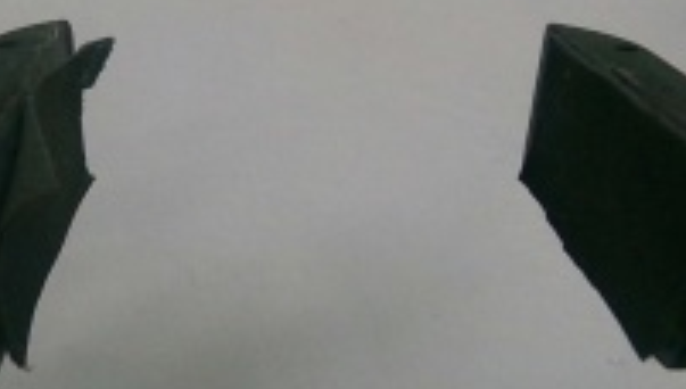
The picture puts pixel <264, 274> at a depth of 6.2 inches.
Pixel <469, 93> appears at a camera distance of 8.1 inches.
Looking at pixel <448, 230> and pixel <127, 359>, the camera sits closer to pixel <127, 359>.
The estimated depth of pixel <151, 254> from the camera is 6.1 inches.
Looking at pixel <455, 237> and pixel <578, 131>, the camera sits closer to pixel <578, 131>.
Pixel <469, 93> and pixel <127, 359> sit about 4.6 inches from each other.
